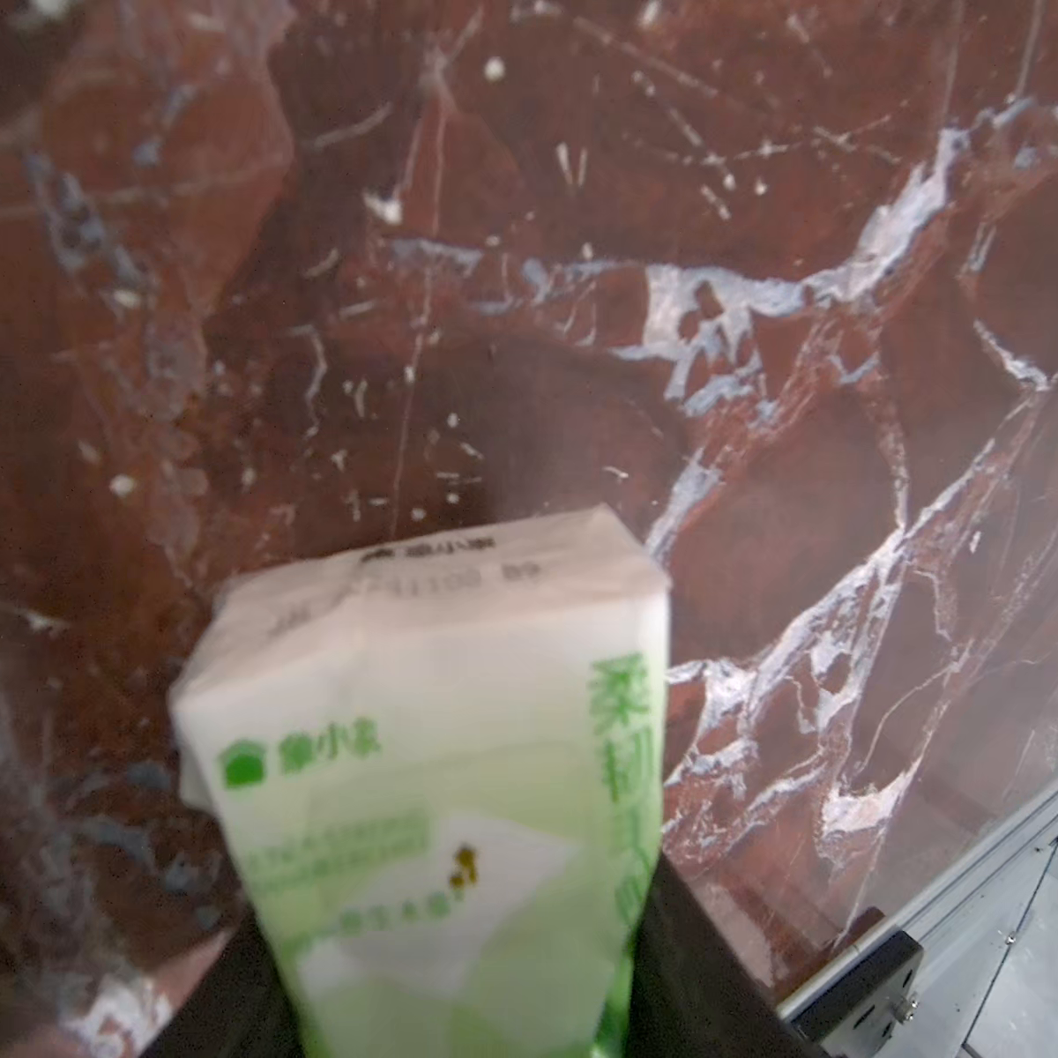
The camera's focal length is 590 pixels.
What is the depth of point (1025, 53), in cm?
12.3
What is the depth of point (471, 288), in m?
0.080
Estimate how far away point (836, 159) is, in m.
0.106
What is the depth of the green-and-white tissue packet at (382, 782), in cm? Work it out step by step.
True size ≈ 4.8 cm
Endpoints: (202, 782), (661, 782)
Size in pixels = 661 − 202 = 459 px
Depth = focal length × true size / size in pixels = 590 × 4.8 / 459 = 6.2 cm
